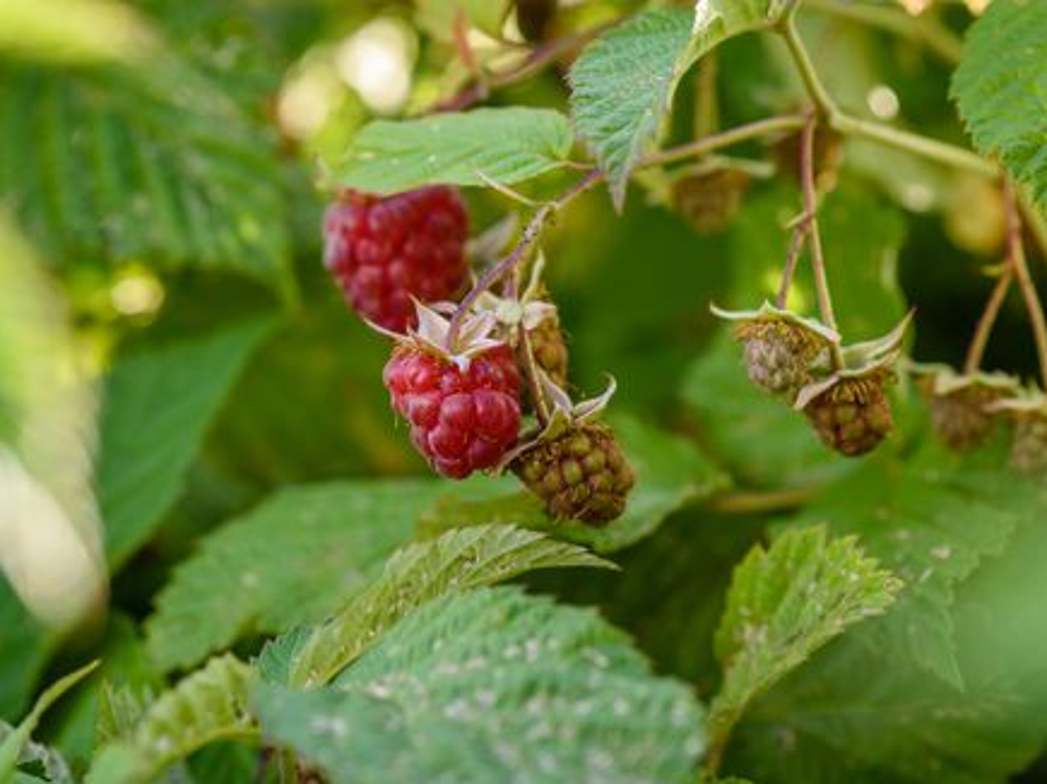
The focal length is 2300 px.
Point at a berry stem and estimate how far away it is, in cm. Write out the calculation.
Pixel: (817, 234)
Endpoints: (809, 116), (836, 369)
Apparent span = sqrt((836 - 809)^2 + (369 - 116)^2) = 254 px
Physical span: about 3.3 cm
Depth = focal length * physical span / apparent span = 2300 * 3.3 / 254 = 29.9 cm
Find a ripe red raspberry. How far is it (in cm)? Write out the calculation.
Pixel: (395, 251)
Endpoints: (330, 270), (465, 229)
Apparent span = sqrt((465 - 330)^2 + (270 - 229)^2) = 141 px
Physical span: about 2.0 cm
Depth = focal length * physical span / apparent span = 2300 * 2.0 / 141 = 32.6 cm
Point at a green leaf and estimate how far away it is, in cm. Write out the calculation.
Pixel: (427, 585)
Endpoints: (294, 660), (578, 547)
Apparent span = sqrt((578 - 294)^2 + (660 - 547)^2) = 306 px
Physical span: about 3.8 cm
Depth = focal length * physical span / apparent span = 2300 * 3.8 / 306 = 28.6 cm
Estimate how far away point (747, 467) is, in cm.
38.3
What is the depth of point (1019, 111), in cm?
30.4
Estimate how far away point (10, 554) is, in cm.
40.5
